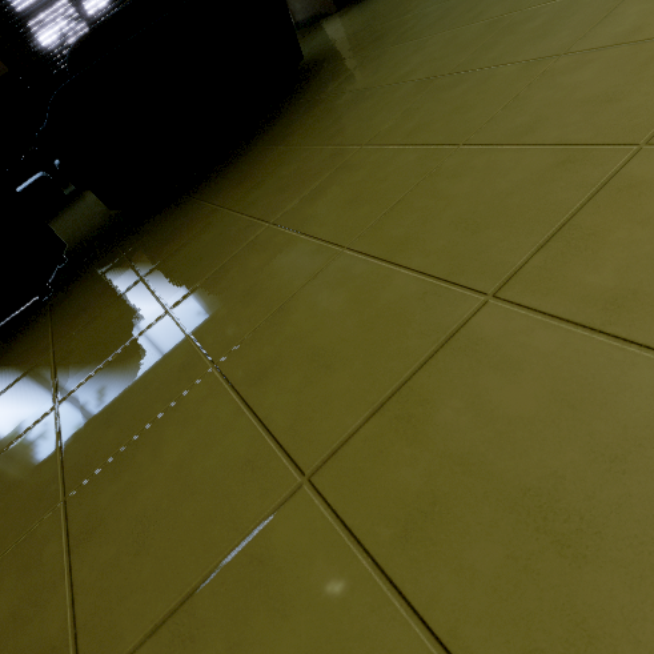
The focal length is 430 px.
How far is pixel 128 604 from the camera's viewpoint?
2.43 feet

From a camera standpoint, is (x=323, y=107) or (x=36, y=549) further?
(x=323, y=107)

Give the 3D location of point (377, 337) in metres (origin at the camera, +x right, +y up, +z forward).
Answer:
(0.11, -0.02, 0.93)

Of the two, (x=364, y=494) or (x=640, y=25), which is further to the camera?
(x=640, y=25)

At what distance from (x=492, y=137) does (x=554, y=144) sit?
8.5 inches

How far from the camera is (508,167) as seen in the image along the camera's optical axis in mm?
1150

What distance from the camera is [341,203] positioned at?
147cm

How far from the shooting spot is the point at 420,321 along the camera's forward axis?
0.90 meters

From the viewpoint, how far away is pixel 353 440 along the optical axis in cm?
77

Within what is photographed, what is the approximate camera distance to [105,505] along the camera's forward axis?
951 millimetres

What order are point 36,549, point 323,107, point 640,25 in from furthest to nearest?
point 323,107 → point 640,25 → point 36,549

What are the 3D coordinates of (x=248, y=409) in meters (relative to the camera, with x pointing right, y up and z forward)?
(-0.18, -0.19, 0.96)

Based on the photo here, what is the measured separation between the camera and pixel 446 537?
0.59m

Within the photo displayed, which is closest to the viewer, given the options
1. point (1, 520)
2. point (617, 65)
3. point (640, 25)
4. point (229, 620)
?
point (229, 620)

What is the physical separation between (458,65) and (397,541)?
1.92 metres

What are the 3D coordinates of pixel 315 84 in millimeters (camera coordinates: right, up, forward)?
(-90, 1638, 2932)

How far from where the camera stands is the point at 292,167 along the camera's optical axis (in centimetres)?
198

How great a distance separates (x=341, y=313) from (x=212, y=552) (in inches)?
22.9

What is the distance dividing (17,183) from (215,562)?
305 inches

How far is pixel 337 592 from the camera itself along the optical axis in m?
0.60

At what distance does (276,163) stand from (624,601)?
208 centimetres

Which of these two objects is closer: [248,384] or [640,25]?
[248,384]

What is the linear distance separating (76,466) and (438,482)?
3.21 feet
